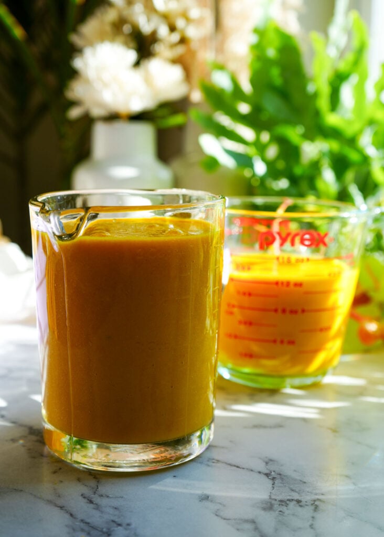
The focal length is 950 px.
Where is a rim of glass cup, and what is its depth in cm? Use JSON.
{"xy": [195, 195], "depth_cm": 46.2}
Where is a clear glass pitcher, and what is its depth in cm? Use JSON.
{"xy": [128, 324], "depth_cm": 40.6}
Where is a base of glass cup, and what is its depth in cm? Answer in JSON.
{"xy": [127, 451], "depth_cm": 41.9}
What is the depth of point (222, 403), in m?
0.509
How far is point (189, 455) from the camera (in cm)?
43.6
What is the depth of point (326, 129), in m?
0.663
